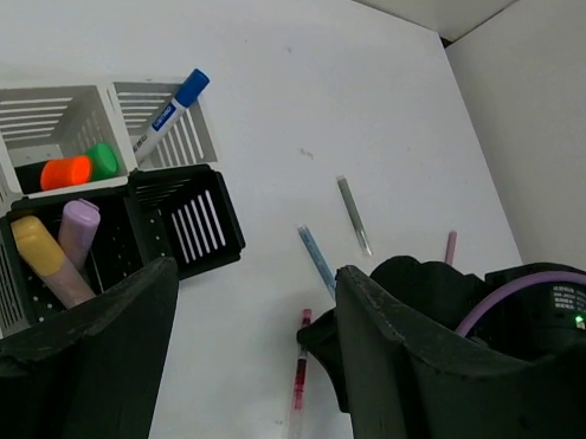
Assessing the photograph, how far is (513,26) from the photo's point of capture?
3.319 ft

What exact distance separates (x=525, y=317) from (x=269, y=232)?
292 mm

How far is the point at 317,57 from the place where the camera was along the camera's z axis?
0.727 m

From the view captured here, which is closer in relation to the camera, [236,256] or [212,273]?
[236,256]

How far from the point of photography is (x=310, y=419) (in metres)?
0.505

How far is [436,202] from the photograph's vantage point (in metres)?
0.825

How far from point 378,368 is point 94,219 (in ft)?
0.843

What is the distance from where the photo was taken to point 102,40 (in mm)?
478

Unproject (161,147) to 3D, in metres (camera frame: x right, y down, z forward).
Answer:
(-0.130, -0.071, 0.453)

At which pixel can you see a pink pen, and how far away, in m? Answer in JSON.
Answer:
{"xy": [450, 247], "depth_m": 0.801}

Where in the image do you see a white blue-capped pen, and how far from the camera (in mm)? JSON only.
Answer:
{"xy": [167, 115], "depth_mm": 394}

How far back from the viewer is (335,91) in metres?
0.729

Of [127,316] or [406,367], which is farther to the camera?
[127,316]

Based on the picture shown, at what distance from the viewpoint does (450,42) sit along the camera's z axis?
1119mm

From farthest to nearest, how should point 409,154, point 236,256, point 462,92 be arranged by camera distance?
point 462,92
point 409,154
point 236,256

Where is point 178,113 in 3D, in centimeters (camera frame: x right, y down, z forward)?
(-9.9, -9.1, 39.5)

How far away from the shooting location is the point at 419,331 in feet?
0.292

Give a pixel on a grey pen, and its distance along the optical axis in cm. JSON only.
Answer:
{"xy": [352, 214], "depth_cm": 65.6}

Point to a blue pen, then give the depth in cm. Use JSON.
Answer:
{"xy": [315, 256], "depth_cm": 58.0}

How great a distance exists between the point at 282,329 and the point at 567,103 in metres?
0.791

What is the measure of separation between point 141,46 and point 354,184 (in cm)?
34.4
